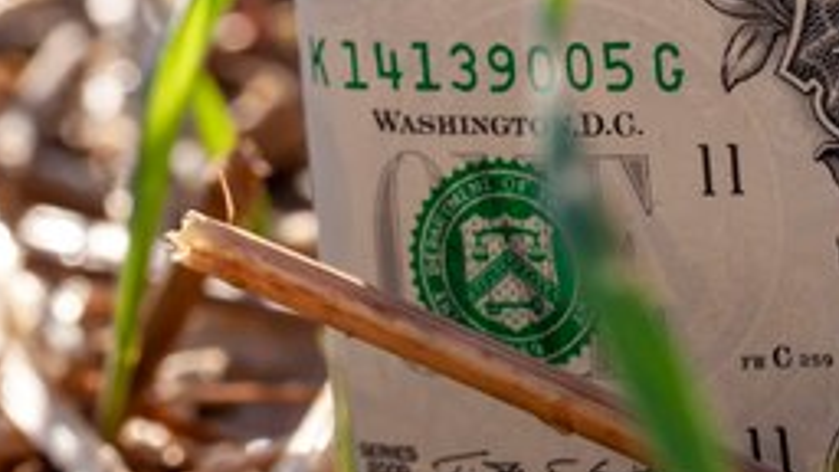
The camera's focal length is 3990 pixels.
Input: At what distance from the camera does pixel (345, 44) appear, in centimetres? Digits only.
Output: 29.5
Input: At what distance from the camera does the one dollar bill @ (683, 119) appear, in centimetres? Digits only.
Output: 29.0
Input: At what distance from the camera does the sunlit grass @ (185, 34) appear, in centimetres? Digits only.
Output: 30.7
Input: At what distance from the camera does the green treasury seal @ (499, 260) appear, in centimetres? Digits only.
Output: 29.3
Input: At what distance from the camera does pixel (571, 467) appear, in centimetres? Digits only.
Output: 29.5
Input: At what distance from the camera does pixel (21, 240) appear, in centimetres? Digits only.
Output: 36.8
